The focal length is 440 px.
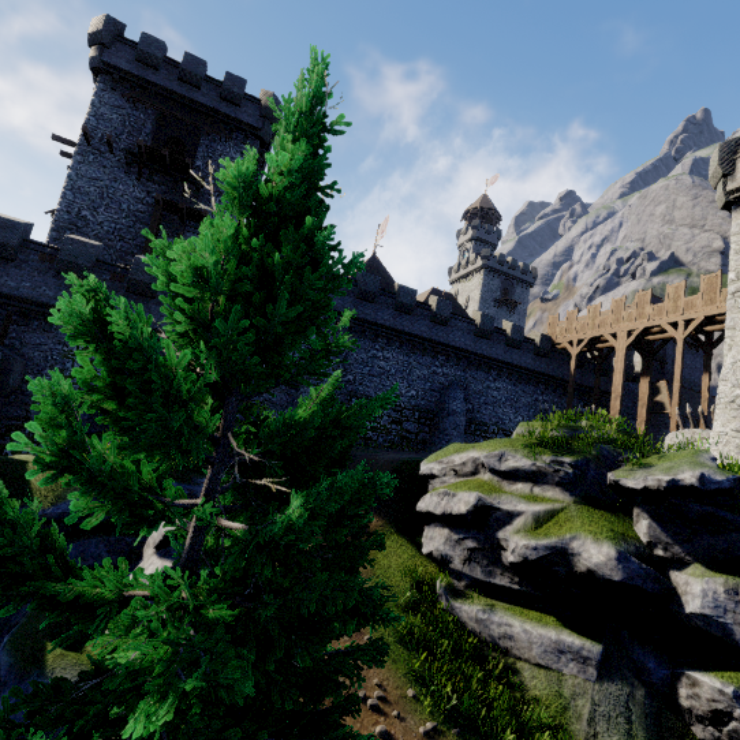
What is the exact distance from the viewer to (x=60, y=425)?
10.7 ft

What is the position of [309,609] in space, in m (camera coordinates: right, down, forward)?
(-0.51, 2.03, 3.68)

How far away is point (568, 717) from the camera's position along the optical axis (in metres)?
10.6

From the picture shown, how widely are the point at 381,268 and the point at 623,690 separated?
44.1 meters

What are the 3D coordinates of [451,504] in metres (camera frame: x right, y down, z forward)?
(2.61, 4.31, 13.84)

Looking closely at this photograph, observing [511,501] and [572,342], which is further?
[572,342]

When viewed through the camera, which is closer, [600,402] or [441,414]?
[441,414]

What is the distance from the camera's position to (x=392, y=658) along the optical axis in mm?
11311

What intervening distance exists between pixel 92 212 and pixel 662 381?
4591cm

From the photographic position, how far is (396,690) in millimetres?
10324

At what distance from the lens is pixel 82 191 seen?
26.6 m

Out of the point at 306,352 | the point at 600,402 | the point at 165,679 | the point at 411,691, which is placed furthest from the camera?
the point at 600,402

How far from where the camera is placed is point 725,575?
34.1 ft

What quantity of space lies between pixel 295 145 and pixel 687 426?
4323 cm

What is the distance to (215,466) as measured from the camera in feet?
15.0

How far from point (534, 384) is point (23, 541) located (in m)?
36.4

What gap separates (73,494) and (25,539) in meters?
1.18

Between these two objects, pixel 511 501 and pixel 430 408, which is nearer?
pixel 511 501

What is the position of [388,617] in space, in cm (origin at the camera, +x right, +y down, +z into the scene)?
(16, 206, 358)

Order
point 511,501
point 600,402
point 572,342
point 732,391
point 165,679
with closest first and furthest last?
point 165,679 → point 511,501 → point 732,391 → point 572,342 → point 600,402

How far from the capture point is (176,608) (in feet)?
13.6

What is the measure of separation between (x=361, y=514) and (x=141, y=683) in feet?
6.48

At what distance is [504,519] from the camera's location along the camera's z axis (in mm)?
12955
